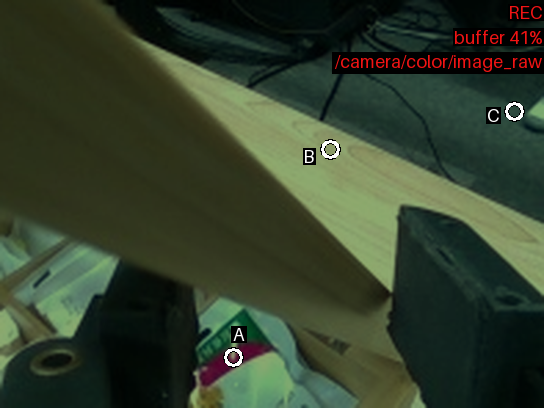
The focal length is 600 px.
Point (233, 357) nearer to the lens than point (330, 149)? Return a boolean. true
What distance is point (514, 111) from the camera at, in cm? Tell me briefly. 165.6 cm from the camera.
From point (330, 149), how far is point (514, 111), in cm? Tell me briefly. Just about 138.6 cm.
